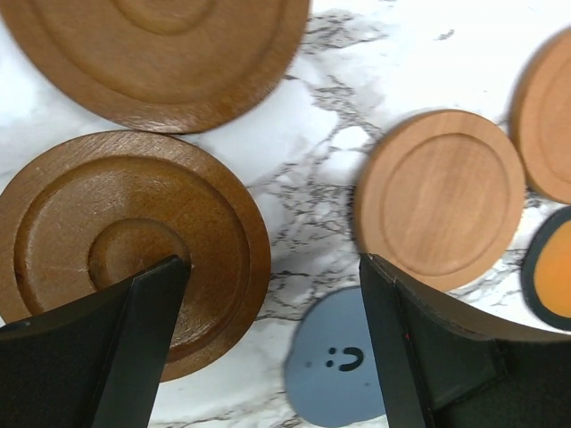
To get the tan coaster located at (157, 66) centred in the shot as soon as possible, should the camera turn right or left?
[a] right
[b] left
[b] left
Suppose the image is cut down the middle and the two halves trade places. Would the orange coaster located at (439, 200) then sit in the right-hand half?
[a] yes
[b] no
[b] no
From the middle of the image, which direction, right or left, should a sideways sweep go so that it reaches the border having never met the tan coaster located at (157, 66)?
[a] left
[b] right
[b] right
In a left-to-right scan of the image, is the orange coaster located at (439, 200) met after or before the midpoint?
[a] after
[b] before
[a] after
